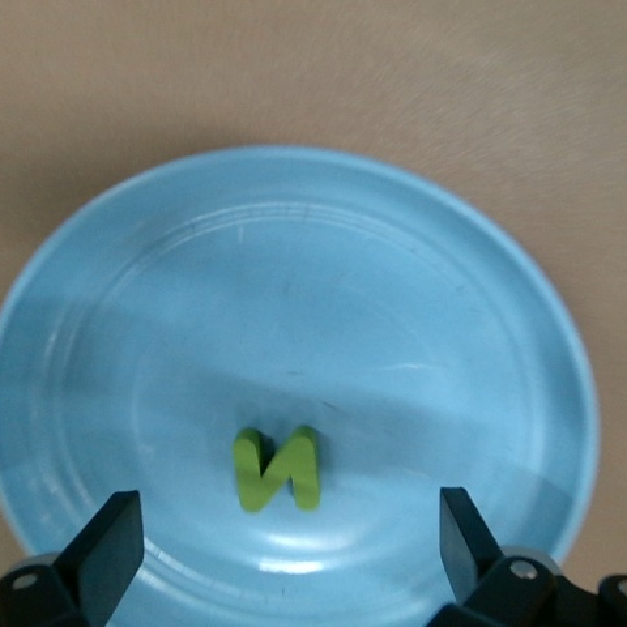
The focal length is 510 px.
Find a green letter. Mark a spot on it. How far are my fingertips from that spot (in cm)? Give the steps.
Where the fingertips would meet: at (291, 499), depth ≈ 16.4 cm
Green letter: at (293, 463), depth ≈ 17.6 cm
Forward = object depth − fingertip depth = 17.6 − 16.4 = 1.2 cm
Right of the fingertips ≈ 0.0 cm
Down from the fingertips ≈ -0.8 cm
Straight-line distance = √(forward² + right² + down²) = √(1.2² + 0.0² + (-0.8)²) = 1.4 cm
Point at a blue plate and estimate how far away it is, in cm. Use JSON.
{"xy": [273, 290], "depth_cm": 16.7}
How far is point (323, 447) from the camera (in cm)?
18.1
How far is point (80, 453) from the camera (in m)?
0.181
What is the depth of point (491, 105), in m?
0.153
